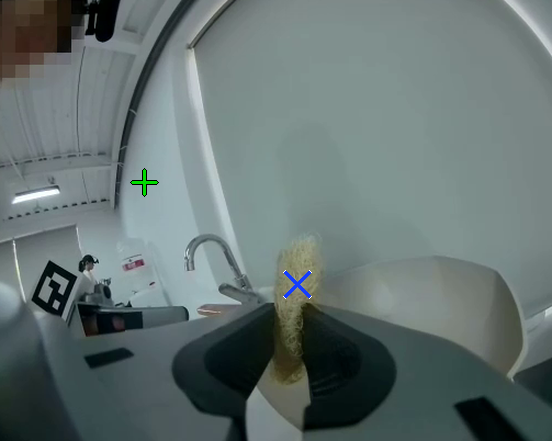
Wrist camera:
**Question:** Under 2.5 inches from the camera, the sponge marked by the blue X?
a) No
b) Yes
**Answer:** a) No

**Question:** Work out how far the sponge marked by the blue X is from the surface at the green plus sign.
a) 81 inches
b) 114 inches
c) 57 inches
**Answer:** c) 57 inches

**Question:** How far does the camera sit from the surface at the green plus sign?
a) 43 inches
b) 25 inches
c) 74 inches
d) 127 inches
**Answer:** a) 43 inches

